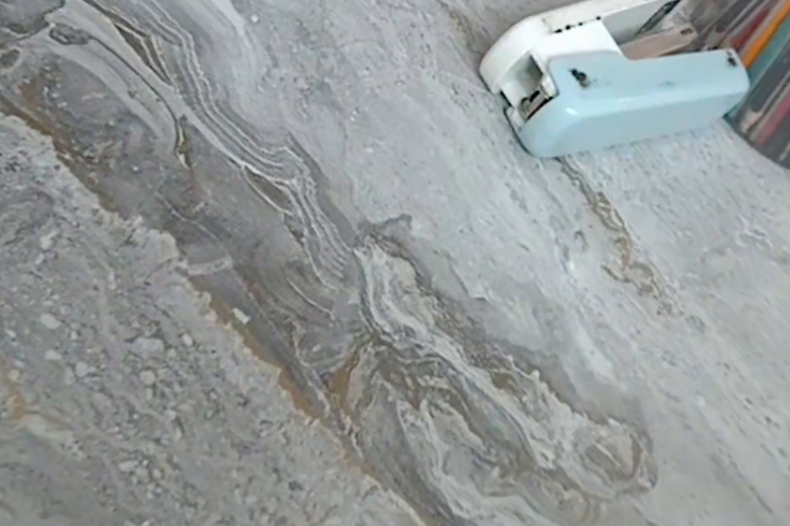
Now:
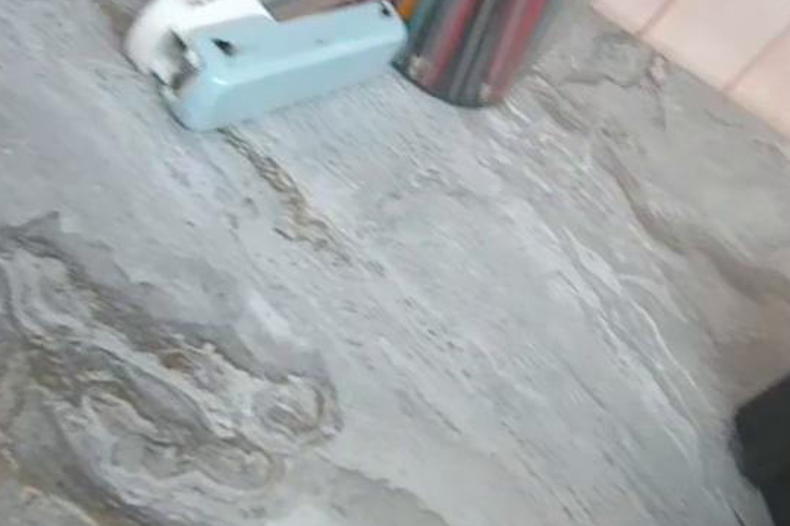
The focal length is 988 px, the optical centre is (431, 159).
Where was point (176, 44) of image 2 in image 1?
[532, 70]
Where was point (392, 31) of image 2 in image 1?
[737, 82]
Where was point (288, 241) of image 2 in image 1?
[614, 281]
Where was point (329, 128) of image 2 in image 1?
[659, 172]
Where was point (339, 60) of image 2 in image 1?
[683, 105]
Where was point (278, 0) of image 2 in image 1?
[626, 37]
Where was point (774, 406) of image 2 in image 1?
out of view
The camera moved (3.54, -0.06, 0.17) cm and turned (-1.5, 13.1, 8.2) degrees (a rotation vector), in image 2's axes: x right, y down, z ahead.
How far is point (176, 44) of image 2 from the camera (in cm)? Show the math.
In image 1: (532, 70)
Lens distortion: small
Without the rotation = (532, 70) rotated by (1.5, -13.1, -8.2) degrees = (290, 46)
Shift in x = 290 - 176 = 114 px
Pixels from centre = 290 - 431 = -141 px
Depth = (focal length × move right - pixels from centre × move ahead) / shift = (988 × 3.54 - (-141) × 0.17) / 114 = (3497.52 - (-23.97)) / 114 = 3521.49 / 114 = 30.9 cm
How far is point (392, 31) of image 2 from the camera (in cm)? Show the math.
In image 1: (737, 82)
Lens distortion: small, but non-square pixels can throw off triangulation
Estimated depth ≈ 36.7 cm
